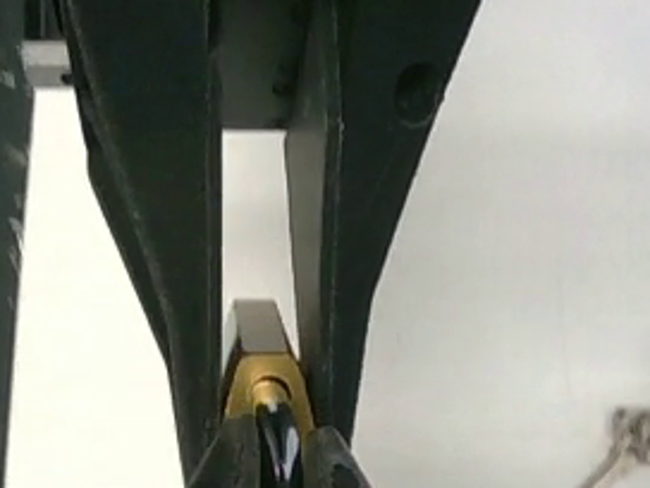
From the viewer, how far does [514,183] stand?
353 mm

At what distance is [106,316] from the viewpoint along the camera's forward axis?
323mm

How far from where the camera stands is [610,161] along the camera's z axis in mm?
359

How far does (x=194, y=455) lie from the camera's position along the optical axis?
16.5 centimetres

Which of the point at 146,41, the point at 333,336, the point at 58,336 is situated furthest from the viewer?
the point at 58,336

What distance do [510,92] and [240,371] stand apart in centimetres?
23.7

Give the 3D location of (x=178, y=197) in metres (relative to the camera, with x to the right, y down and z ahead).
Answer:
(-0.022, -0.007, 0.144)

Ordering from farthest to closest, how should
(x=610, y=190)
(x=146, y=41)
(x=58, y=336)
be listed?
(x=610, y=190) → (x=58, y=336) → (x=146, y=41)

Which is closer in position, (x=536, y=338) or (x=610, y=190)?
(x=536, y=338)

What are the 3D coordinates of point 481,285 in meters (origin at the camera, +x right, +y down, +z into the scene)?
(0.056, 0.015, 0.337)

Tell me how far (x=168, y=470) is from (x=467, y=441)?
0.10 m

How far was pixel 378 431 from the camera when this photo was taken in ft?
1.03

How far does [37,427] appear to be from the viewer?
307 millimetres

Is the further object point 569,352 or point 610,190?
point 610,190

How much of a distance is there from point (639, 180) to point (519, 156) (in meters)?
0.05

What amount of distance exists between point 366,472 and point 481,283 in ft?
0.26

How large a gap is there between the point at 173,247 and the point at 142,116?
0.02 metres

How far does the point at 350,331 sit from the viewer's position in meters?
0.16

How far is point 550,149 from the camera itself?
0.36m

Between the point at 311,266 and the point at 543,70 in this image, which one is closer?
the point at 311,266

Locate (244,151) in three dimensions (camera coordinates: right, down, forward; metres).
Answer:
(-0.030, -0.033, 0.350)

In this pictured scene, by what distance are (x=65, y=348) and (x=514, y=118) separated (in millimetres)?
187

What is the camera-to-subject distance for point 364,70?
0.14 m
